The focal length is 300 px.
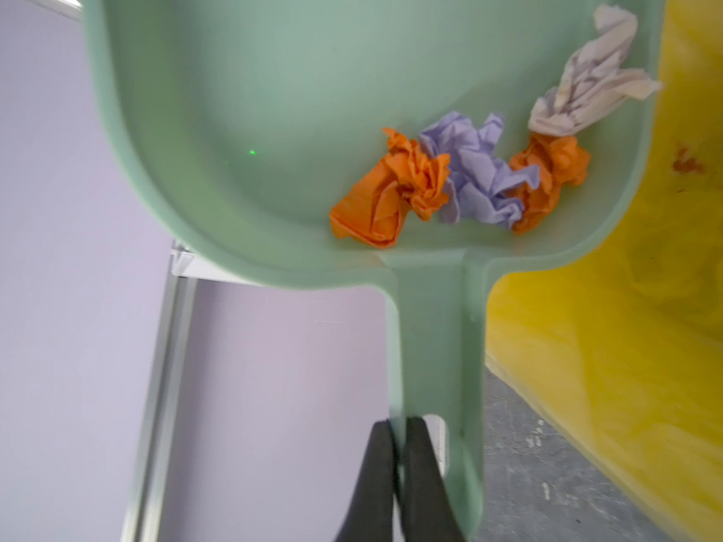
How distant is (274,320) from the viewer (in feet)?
1.51

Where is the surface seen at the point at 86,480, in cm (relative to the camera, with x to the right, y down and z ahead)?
(-28.6, 20.6, 35.6)

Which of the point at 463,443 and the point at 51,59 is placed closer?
the point at 463,443

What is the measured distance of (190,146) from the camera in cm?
8.6

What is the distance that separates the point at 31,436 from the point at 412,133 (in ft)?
1.52

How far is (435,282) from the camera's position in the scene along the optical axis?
0.09 meters

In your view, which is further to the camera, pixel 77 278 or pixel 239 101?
pixel 77 278

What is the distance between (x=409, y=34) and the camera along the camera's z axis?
106 millimetres

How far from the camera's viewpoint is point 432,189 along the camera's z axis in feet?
0.33

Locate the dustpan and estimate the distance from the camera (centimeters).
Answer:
(258, 118), 9.7 centimeters

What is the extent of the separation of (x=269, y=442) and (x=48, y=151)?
16.15 inches

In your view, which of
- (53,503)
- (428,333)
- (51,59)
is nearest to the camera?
(428,333)

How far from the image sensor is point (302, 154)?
4.05 inches

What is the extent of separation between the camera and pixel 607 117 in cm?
10.0

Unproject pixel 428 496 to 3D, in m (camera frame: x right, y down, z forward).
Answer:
(0.015, 0.046, 0.066)

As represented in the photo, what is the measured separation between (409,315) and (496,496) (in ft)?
1.43

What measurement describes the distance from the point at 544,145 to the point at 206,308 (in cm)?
41.9

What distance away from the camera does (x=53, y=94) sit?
371 millimetres
